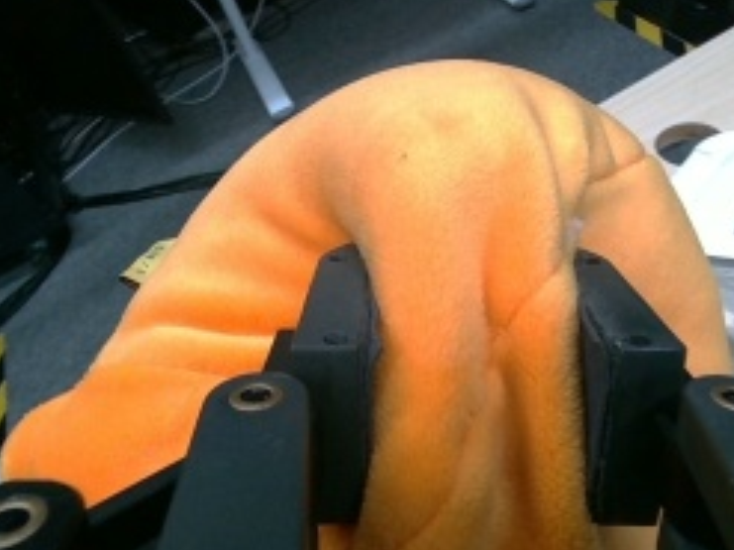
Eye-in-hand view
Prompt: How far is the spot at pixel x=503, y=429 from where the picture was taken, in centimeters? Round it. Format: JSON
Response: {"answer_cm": 9}

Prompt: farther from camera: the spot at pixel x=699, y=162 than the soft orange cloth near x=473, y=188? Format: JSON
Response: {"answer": true}

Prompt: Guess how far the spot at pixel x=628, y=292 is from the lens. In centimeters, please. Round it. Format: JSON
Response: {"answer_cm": 9}

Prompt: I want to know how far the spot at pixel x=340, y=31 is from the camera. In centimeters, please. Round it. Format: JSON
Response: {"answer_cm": 197}

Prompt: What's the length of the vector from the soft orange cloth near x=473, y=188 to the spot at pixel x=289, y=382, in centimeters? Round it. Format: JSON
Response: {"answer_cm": 4}

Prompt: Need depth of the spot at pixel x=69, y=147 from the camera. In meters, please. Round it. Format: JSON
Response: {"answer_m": 1.98}

